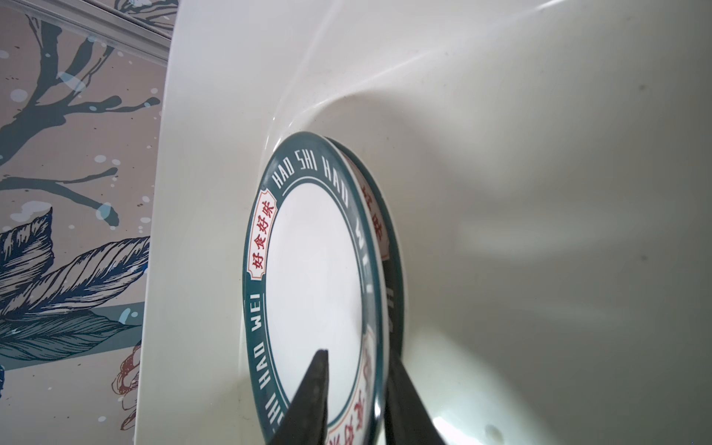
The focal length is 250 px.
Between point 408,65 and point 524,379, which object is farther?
point 408,65

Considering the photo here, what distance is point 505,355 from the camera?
0.286 feet

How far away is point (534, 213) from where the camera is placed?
81 millimetres

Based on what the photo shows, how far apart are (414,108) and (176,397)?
0.903ft

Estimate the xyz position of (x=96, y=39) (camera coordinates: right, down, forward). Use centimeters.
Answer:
(-43.1, -28.1, 41.7)

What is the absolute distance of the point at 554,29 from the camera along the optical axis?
0.075 metres

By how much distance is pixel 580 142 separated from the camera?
2.84 inches

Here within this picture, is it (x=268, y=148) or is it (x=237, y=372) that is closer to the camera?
(x=268, y=148)

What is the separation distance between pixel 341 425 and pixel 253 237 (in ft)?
0.508

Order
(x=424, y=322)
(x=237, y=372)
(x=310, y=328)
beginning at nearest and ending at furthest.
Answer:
(x=424, y=322)
(x=310, y=328)
(x=237, y=372)

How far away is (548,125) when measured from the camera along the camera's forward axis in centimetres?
7.7

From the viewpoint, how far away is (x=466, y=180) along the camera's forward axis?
0.096 metres

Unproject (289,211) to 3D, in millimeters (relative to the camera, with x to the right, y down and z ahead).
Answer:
(-46, -5, 179)

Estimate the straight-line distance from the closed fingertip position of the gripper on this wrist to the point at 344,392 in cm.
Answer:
3.9

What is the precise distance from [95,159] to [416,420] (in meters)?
0.619

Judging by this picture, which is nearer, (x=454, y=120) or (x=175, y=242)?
(x=454, y=120)

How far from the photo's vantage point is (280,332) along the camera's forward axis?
190 millimetres

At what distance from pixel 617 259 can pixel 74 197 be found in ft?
2.164

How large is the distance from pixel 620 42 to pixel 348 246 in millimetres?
110

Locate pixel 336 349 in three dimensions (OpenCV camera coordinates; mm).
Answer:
(-9, 65, 132)

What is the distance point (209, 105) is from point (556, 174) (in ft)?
0.690

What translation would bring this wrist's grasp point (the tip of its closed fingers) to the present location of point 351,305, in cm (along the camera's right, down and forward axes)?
(0.0, -1.0, 2.9)

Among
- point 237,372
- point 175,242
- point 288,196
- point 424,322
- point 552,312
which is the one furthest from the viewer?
point 237,372

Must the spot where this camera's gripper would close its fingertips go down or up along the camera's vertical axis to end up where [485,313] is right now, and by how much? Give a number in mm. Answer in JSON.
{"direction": "up", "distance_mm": 18}

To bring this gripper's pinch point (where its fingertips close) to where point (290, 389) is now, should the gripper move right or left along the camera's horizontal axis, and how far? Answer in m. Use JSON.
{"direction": "left", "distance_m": 0.042}

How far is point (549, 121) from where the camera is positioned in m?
0.077

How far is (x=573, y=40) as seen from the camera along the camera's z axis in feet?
0.238
